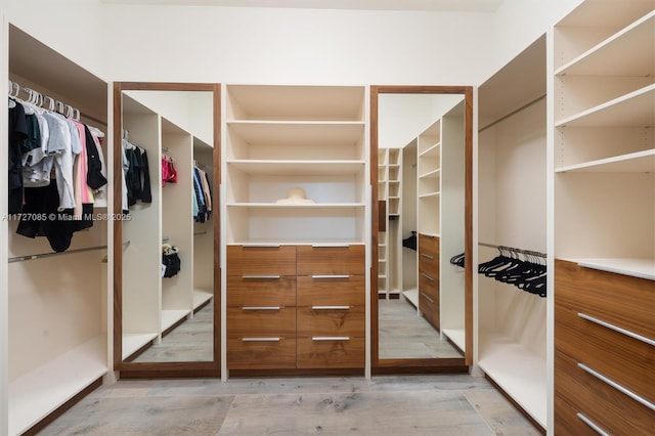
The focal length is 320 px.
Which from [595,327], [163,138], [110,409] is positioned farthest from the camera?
[163,138]

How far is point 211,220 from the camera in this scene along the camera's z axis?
2271 mm

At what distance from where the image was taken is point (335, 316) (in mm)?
2271

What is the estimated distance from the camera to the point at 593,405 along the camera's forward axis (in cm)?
132

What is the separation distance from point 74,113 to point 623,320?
3036mm

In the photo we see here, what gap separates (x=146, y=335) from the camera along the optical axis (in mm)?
2316

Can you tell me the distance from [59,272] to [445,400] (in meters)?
2.83

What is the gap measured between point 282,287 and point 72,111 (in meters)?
1.75

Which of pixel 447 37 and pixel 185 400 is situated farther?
pixel 447 37

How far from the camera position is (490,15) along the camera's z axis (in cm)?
254

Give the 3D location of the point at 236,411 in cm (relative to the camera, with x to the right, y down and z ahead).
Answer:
(-54, 115, 192)

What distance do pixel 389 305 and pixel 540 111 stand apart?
1802 millimetres

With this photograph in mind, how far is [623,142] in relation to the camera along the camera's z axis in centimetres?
151

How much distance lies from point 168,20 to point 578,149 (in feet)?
9.32

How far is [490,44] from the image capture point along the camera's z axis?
254cm

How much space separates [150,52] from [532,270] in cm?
318

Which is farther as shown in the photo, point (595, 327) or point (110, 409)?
point (110, 409)

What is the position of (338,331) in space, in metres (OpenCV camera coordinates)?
(0.08, 0.80, 2.27)

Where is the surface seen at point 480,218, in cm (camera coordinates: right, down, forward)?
(137, 0, 289)

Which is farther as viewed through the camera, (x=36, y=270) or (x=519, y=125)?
(x=519, y=125)

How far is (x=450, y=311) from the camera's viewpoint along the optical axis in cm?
238

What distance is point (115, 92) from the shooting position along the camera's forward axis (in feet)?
7.27

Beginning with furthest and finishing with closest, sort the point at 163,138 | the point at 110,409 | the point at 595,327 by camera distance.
the point at 163,138 → the point at 110,409 → the point at 595,327
